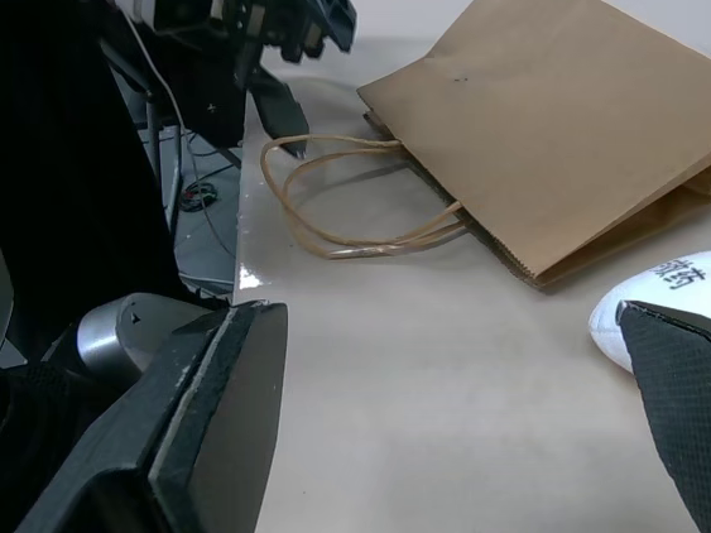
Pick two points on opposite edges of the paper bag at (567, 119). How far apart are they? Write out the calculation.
Physical size ≈ 14.4 cm
Edges: (466, 209), (663, 35)
Apparent size = √((663 - 466)² + (209 - 35)²) = 263 px
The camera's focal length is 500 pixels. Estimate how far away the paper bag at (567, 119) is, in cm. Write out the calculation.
Depth = focal length · physical size / apparent size = 500 · 14.4 / 263 = 27.4 cm
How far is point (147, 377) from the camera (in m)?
0.07
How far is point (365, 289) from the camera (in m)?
0.25
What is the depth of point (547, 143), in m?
0.26
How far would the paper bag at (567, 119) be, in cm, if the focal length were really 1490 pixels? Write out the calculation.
Depth = focal length · physical size / apparent size = 1490 · 14.4 / 263 = 81.6 cm
